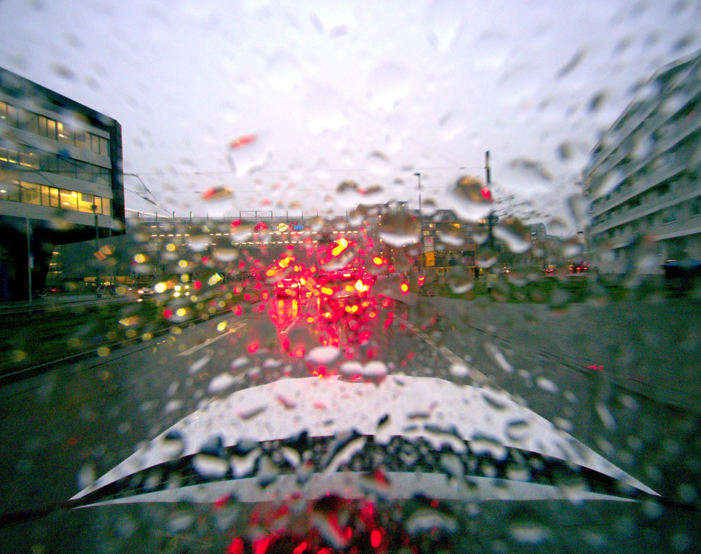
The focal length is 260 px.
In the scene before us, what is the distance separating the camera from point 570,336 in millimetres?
5734

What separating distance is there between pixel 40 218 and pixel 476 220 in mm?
41626

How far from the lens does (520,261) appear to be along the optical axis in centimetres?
1350

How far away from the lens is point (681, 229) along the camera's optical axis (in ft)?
82.4

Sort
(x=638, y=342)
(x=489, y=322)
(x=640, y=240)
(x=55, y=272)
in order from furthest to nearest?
(x=55, y=272)
(x=640, y=240)
(x=489, y=322)
(x=638, y=342)

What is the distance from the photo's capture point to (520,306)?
1054cm

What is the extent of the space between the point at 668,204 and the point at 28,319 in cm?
4883

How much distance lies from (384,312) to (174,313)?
30.9ft

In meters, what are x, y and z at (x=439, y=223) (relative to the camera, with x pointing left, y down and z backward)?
(-5.36, -3.23, -16.62)

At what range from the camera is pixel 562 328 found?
6.46m

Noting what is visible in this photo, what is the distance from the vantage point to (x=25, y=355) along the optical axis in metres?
5.43

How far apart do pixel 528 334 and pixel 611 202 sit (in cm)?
4747

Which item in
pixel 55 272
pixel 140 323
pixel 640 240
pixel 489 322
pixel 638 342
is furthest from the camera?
pixel 55 272

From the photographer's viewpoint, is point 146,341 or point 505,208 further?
point 505,208

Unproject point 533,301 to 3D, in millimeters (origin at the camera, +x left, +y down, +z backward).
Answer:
(-7979, 1147, -11712)

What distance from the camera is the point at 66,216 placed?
95.2ft

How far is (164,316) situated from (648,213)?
45.4 metres

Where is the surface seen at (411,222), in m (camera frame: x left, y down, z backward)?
(-3.66, -3.42, -17.05)

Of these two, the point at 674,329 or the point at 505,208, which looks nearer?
the point at 674,329

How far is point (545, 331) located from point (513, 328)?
0.72 meters

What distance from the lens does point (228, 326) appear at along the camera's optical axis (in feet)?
28.0

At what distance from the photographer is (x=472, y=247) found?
16.1 m

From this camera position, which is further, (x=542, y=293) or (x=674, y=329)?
(x=542, y=293)
